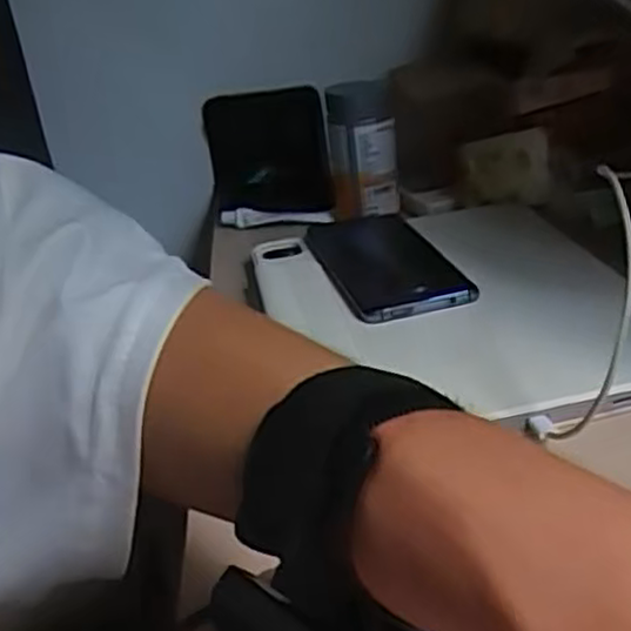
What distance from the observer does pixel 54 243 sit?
0.249 metres

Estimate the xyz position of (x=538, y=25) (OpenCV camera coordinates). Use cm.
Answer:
(15.3, -19.6, 55.9)

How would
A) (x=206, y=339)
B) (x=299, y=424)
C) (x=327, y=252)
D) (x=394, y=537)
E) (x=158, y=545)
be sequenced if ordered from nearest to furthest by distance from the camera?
(x=394, y=537), (x=299, y=424), (x=206, y=339), (x=327, y=252), (x=158, y=545)

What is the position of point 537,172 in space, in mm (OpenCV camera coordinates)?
(164, -105, 597)

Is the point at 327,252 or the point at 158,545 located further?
the point at 158,545

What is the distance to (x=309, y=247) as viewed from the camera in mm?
567

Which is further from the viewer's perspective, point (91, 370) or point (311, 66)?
point (311, 66)

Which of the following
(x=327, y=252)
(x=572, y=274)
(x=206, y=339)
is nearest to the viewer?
(x=206, y=339)

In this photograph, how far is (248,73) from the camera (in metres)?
0.926

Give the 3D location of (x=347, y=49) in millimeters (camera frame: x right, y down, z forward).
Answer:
(34, -265, 844)

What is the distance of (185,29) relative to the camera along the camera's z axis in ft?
2.840

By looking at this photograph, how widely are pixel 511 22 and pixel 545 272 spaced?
0.633 feet

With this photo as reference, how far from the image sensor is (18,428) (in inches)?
9.55

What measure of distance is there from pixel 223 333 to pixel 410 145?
1.487 feet

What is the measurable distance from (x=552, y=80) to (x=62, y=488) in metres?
0.476

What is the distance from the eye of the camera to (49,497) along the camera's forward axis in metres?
0.252

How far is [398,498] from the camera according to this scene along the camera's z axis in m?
0.168

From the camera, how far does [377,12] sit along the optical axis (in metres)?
0.759

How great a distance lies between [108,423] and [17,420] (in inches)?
1.12

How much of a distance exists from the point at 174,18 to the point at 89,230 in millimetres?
642

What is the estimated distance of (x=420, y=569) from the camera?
160 millimetres

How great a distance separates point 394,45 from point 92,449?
2.225 ft

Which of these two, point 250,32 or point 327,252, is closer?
point 327,252
